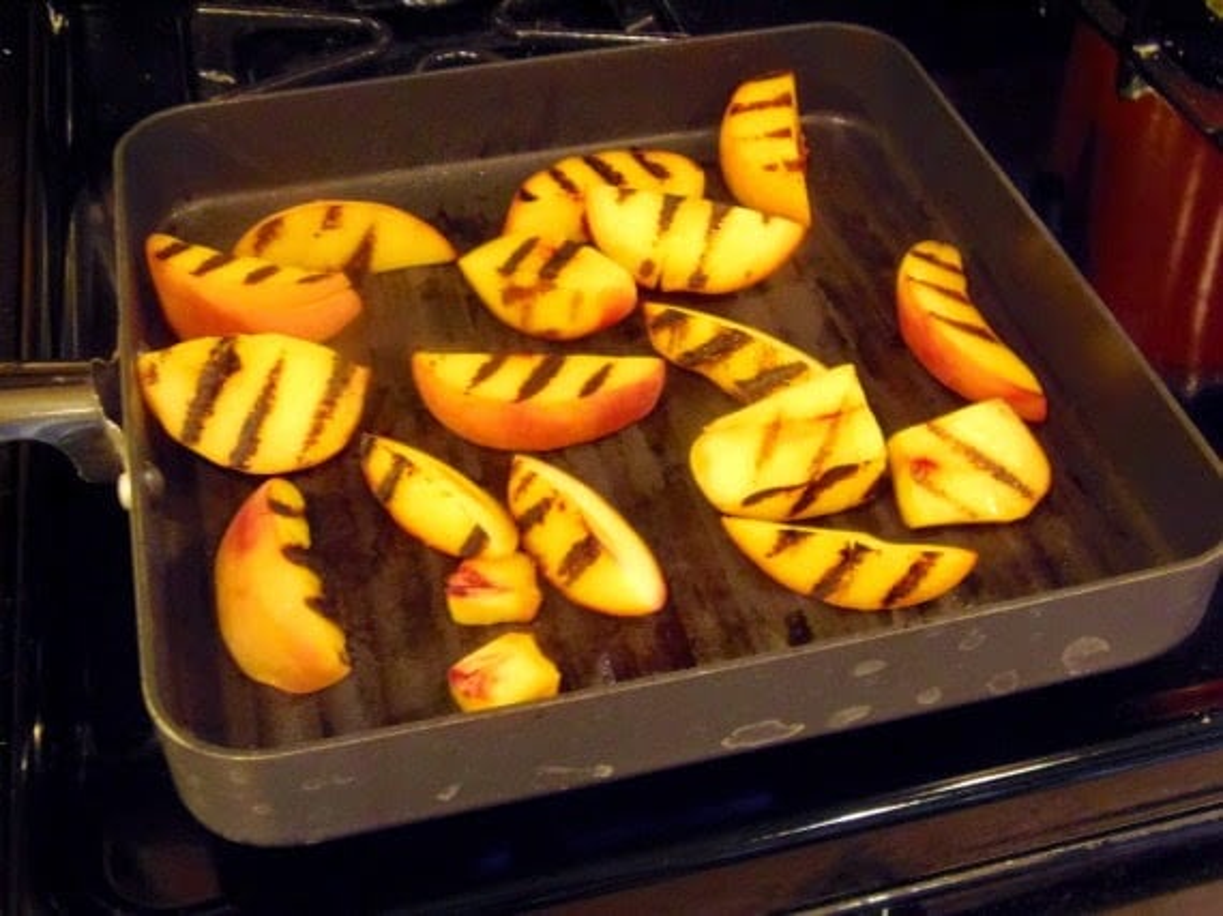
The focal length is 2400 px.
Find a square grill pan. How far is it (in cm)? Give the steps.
Position in the image: (717, 610)
Edges: (142, 490), (1181, 412)
Apparent size = √((1181 − 142)² + (490 − 412)²) = 1042 px
Physical size ≈ 27.3 cm
Depth = focal length × physical size / apparent size = 2400 × 27.3 / 1042 = 62.9 cm
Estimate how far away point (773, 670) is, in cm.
54.2
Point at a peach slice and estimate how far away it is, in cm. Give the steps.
Position in the image: (537, 395)
Edges: (421, 395), (659, 395)
Apparent size = 659 − 421 = 238 px
Physical size ≈ 6.4 cm
Depth = focal length × physical size / apparent size = 2400 × 6.4 / 238 = 64.5 cm
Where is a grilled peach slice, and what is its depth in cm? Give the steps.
Position in the image: (850, 565)
Edges: (730, 537), (960, 582)
Apparent size = √((960 − 730)² + (582 − 537)²) = 234 px
Physical size ≈ 5.9 cm
Depth = focal length × physical size / apparent size = 2400 × 5.9 / 234 = 60.5 cm
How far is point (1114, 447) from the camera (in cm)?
64.5
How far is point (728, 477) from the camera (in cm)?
62.8
